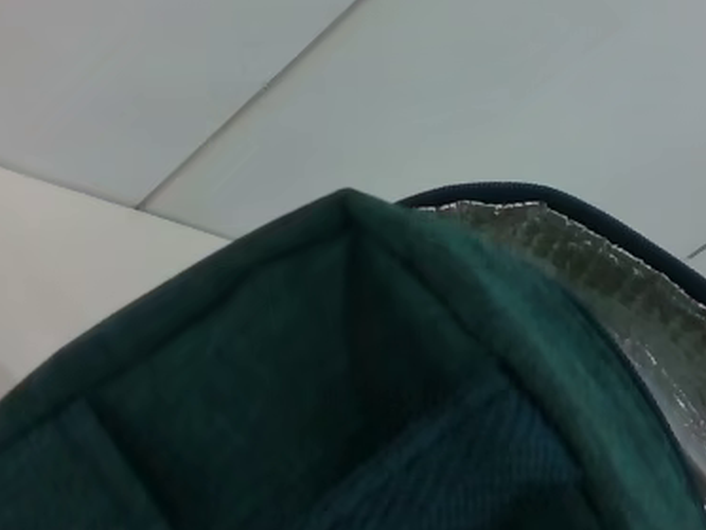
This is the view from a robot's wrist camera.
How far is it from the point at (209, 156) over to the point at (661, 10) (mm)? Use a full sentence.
Measured in 3D, the distance from the point at (209, 156) to the point at (661, 10) is 206 mm.
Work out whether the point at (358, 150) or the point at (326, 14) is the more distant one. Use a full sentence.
Ranking the point at (358, 150) and the point at (326, 14) by depth, the farther comes out as the point at (358, 150).
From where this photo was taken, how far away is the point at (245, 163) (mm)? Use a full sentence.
The point at (245, 163) has a depth from the camera of 481 mm.
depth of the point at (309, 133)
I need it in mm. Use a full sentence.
The point at (309, 133) sits 479 mm from the camera.
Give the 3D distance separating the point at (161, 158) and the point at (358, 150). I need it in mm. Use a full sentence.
A string stretched from the point at (161, 158) to the point at (358, 150) would measure 91 mm.
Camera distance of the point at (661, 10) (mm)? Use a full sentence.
From the viewpoint of this photo, the point at (661, 10) is 500 mm away.
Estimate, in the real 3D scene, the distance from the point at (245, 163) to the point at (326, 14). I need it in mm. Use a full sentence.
The point at (245, 163) and the point at (326, 14) sit about 85 mm from each other.
